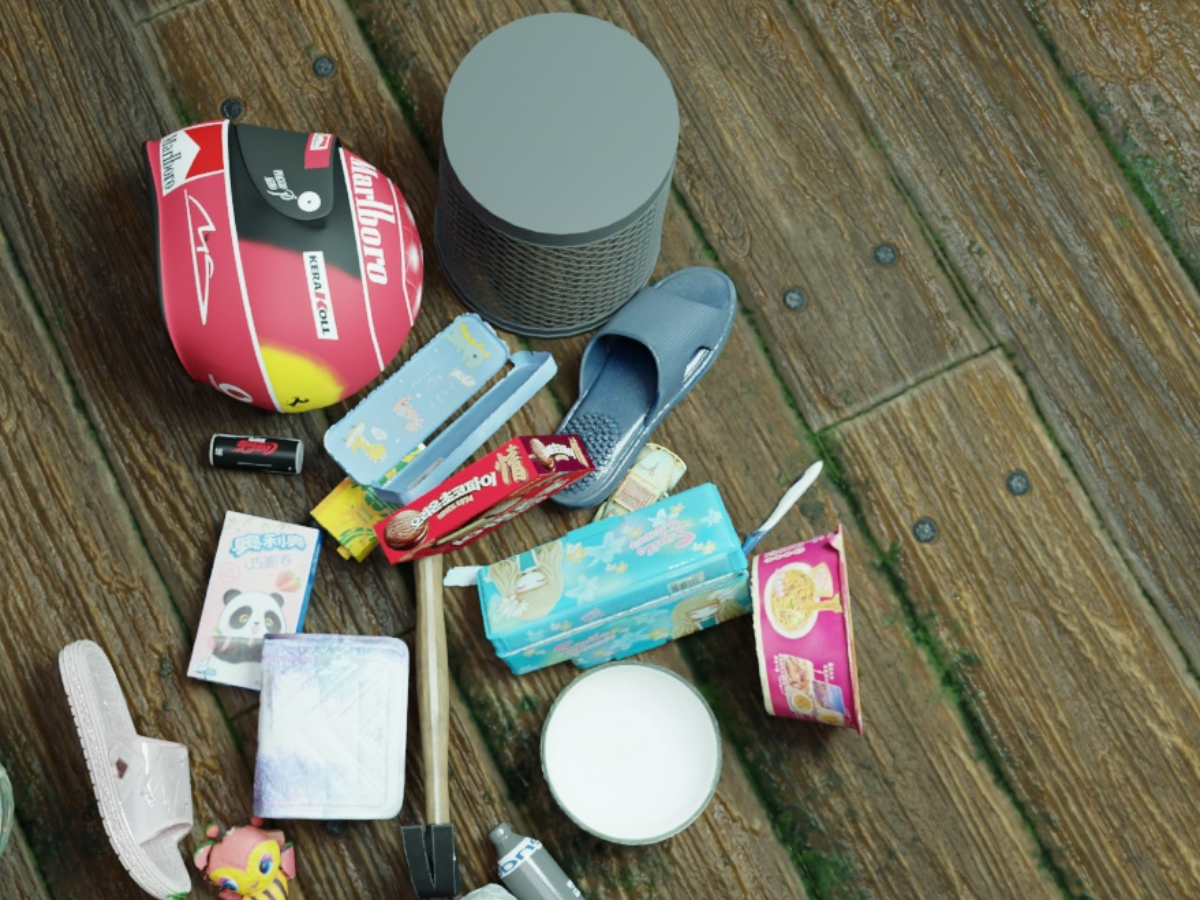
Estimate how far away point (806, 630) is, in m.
1.029
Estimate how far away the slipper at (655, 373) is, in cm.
112.7
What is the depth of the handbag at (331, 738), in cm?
108.8
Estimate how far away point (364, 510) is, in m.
1.123
